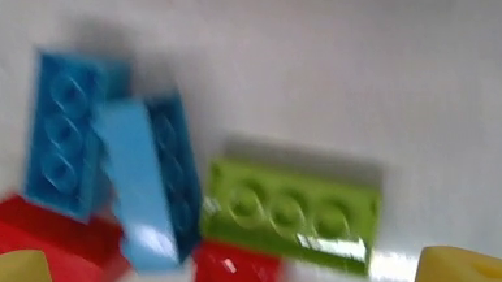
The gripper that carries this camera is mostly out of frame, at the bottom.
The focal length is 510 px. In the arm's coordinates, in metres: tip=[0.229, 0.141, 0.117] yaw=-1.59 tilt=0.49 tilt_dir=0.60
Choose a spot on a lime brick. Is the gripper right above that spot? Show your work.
Lime brick: pixel (293, 213)
Going straight down, the gripper lands at: (314, 156)
Offset right in the picture ≈ -0.007 m
Offset up in the picture ≈ -0.019 m
Picture right, in the arm's axes = (cos(yaw), sin(yaw)) = (cos(-1.59), sin(-1.59)) = (-0.019, -1.000)
Picture up, in the arm's axes = (-sin(yaw), cos(yaw)) = (1.000, -0.019)
Move = offset right × picture right + offset up × picture up = -0.007 × (-0.019, -1.000) + (-0.019) × (1.000, -0.019) = (-0.019, 0.007) m
Goal = tip + move = (0.229, 0.141) + (-0.019, 0.007) = (0.210, 0.148) m
Distance to move = √((-0.019)² + 0.007²) = 0.02025 m
Lined up (within 0.02 m)? 0.02025 ≥ 0.02, so no
